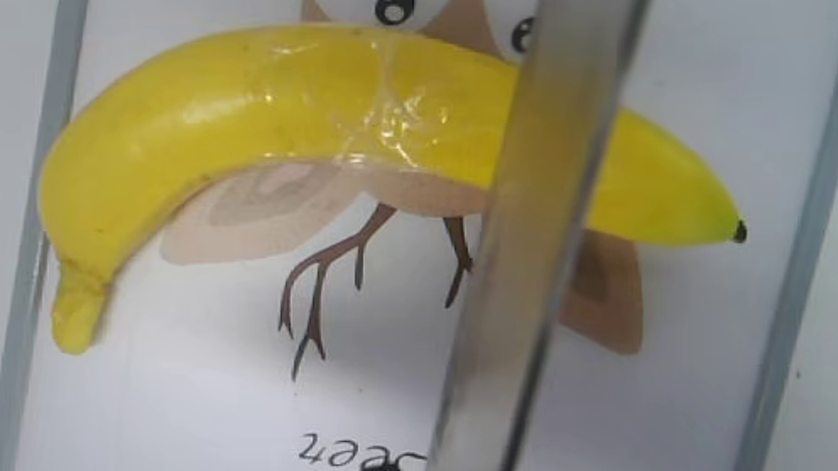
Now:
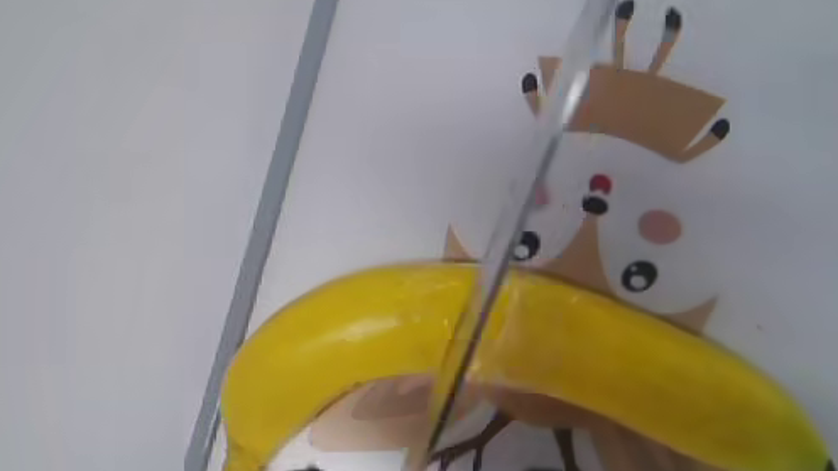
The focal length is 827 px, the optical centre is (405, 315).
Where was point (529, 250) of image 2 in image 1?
[403, 11]
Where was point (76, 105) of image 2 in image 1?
out of view
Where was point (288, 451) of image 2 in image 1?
[137, 267]
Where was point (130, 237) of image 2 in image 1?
out of view
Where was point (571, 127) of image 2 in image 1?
out of view
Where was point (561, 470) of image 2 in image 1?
[455, 262]
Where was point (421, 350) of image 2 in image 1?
[279, 129]
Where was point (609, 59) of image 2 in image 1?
out of view
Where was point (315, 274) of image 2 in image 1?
[145, 50]
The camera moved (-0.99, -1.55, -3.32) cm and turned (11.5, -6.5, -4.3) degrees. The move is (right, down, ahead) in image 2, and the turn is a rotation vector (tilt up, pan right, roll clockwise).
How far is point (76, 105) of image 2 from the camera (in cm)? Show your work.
Match in image 1: out of view, so can't triangulate
Depth by eye ≈ 29.8 cm
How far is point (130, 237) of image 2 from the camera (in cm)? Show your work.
Match in image 1: out of view, so can't triangulate
Depth by eye ≈ 29.4 cm
